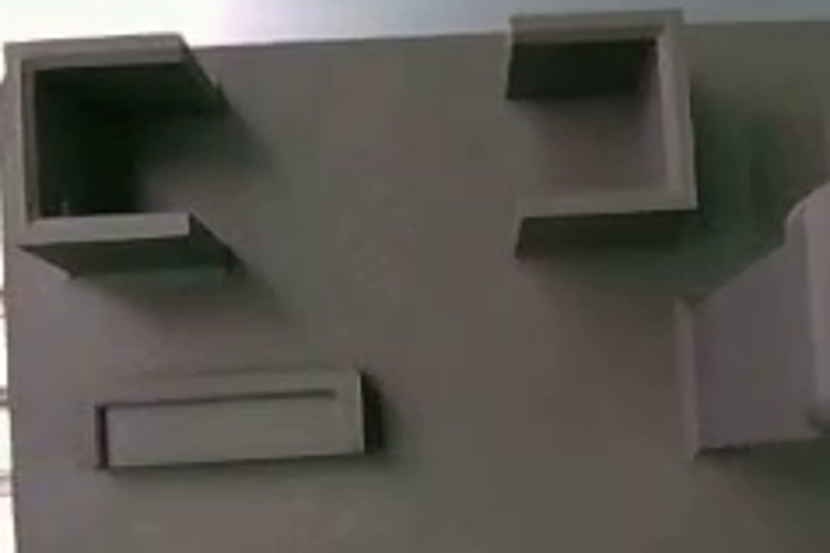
Operator: For a two-finger grasp, how wide is the grey plastic holder block @ (260, 414)? Give it in centimeters. Return JSON.
Robot: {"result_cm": 1.7}
Operator: Guess the length of the grey plastic holder block @ (260, 414). Give it in centimeters. Return JSON.
Robot: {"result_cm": 5.5}
